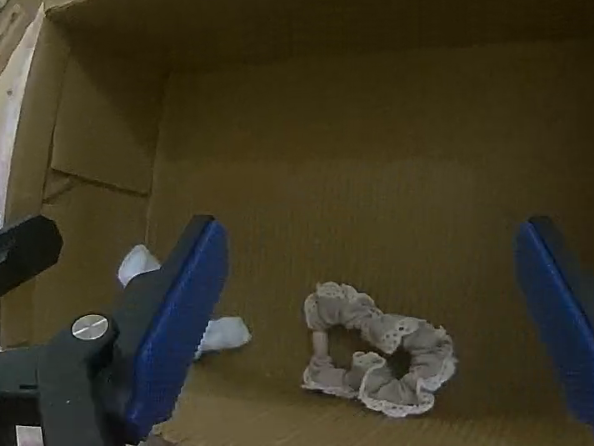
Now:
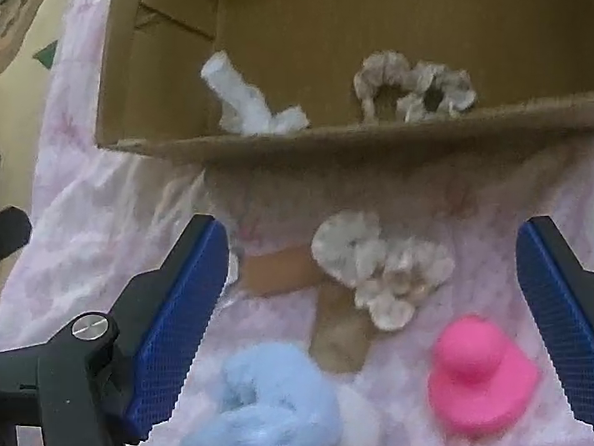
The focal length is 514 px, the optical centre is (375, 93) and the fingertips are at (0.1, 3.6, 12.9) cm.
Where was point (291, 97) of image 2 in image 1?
[230, 301]
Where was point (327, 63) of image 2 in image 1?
[277, 267]
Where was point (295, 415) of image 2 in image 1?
out of view
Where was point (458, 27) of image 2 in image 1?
[446, 261]
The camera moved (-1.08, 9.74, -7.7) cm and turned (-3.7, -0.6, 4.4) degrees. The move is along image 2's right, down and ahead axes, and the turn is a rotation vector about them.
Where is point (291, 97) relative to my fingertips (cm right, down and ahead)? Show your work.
In image 1: (230, 301)
Lens distortion: too large to triangulate
Depth: about 33.7 cm
Right of the camera = (x - centre x) * depth / focal length = (291 - 375) * 33.7 / 514 = -5.5 cm
Down from the camera = (y - centre y) * depth / focal length = (97 - 93) * 33.7 / 514 = 0.3 cm
Offset = (right, down, depth) - fingertips = (-5.5, 0.3, 33.7) - (0.1, 3.6, 12.9) = (-5.6, -3.3, 20.8) cm
Would closing now pinch that exact spot? no
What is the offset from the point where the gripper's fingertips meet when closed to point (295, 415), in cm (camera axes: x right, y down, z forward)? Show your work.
In image 1: out of view, so can't triangulate
Depth: about 17.1 cm
Right of the camera: about -3.2 cm
Down from the camera: about 12.6 cm
Offset = (right, down, depth) - fingertips = (-3.2, 12.6, 17.1) - (0.1, 3.6, 12.9) = (-3.3, 9.0, 4.2) cm
Would closing now pinch that exact spot? no
